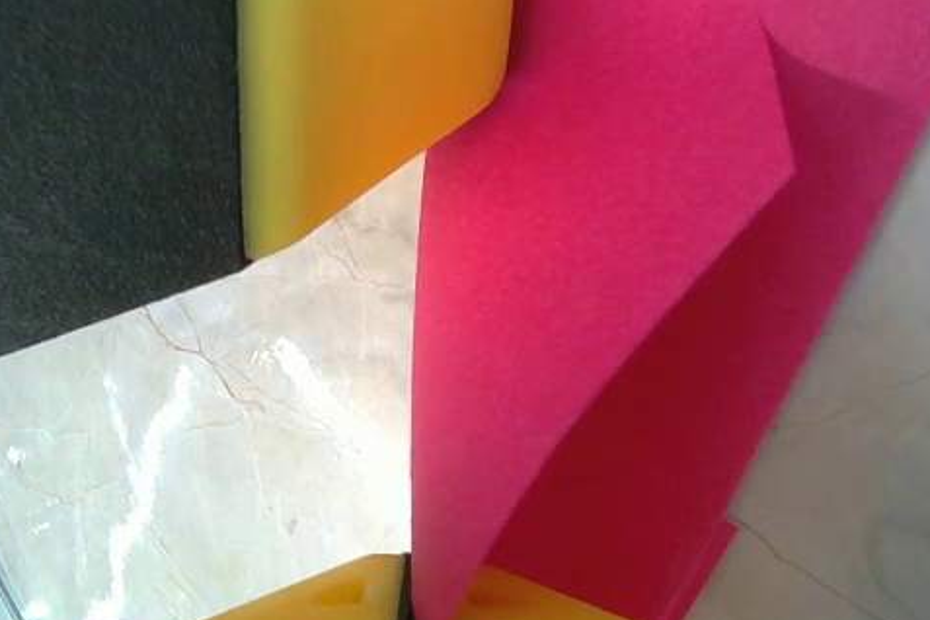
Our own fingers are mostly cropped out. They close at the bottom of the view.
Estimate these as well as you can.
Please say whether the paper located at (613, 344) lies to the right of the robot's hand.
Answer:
Yes
